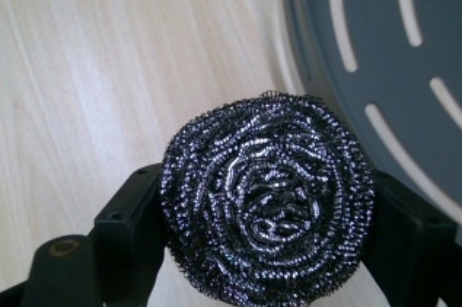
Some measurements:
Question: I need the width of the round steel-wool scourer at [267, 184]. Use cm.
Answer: 4.6 centimetres.

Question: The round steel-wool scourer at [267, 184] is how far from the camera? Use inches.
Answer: 2.5 inches.

